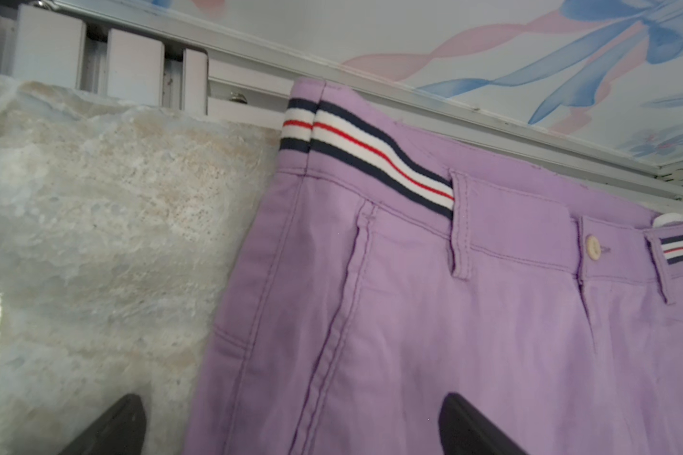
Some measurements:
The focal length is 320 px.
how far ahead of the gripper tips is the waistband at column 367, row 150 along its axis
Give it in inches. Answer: 2.7 inches
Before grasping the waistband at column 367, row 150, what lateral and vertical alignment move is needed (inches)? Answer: Right by 1.2 inches / up by 2.1 inches
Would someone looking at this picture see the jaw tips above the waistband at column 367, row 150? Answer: No
